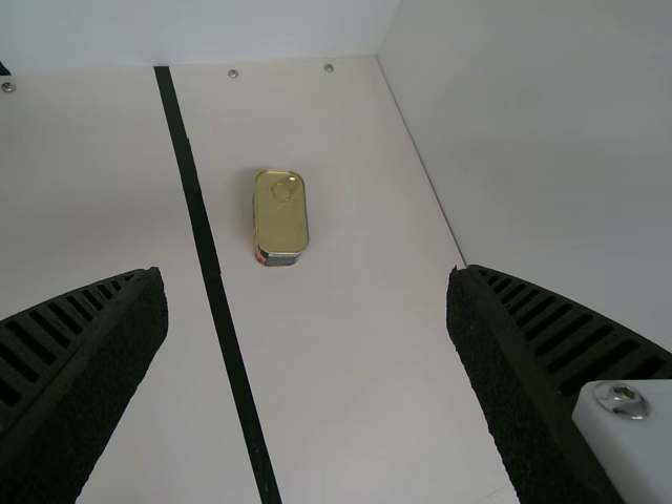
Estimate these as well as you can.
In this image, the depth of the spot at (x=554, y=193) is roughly 0.40 metres.
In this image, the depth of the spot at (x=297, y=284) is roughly 0.47 metres.
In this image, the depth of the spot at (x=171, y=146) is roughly 0.49 metres.
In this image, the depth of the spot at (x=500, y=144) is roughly 0.45 metres.
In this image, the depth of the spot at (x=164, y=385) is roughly 0.40 metres.
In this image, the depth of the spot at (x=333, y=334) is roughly 0.46 metres.
